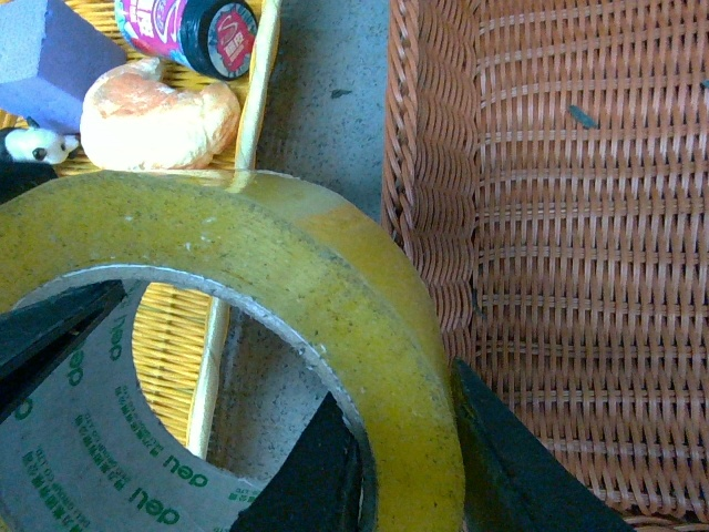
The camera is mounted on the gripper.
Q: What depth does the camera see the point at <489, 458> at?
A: 72mm
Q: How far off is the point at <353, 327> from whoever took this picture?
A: 70mm
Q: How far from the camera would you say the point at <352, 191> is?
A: 258mm
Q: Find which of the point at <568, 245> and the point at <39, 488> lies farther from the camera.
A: the point at <568, 245>
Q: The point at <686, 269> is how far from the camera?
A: 195mm
